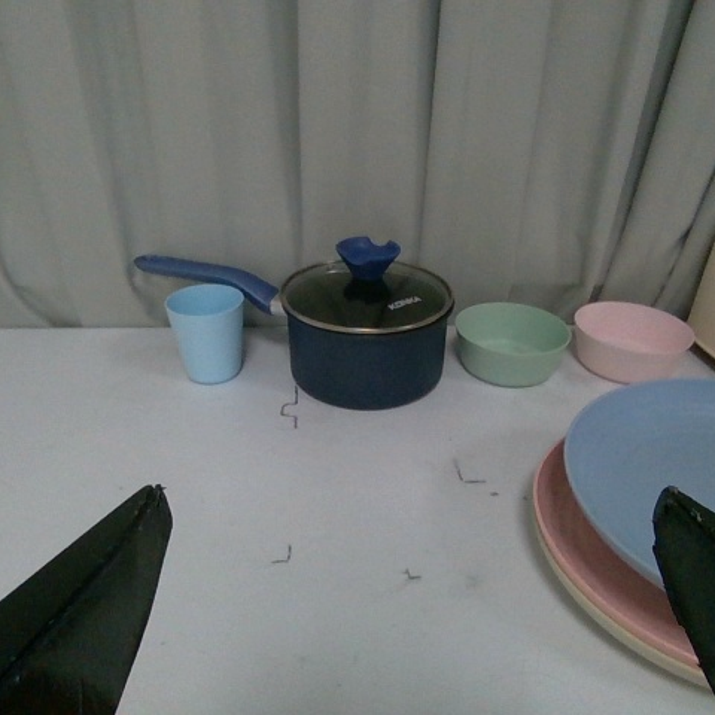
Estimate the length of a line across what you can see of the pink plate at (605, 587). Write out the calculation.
True size ~ 15.1 cm
Edges: (536, 473), (669, 671)
Size in pixels = sqrt((669 - 536)**2 + (671 - 473)**2) = 239 px
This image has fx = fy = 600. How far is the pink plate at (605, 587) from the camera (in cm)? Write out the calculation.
Depth = focal length * true size / size in pixels = 600 * 15.1 / 239 = 37.9 cm
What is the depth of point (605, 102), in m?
0.57
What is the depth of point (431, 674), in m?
0.34
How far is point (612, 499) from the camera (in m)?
0.41
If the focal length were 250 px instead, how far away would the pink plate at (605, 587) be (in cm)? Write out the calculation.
Depth = focal length * true size / size in pixels = 250 * 15.1 / 239 = 15.8 cm
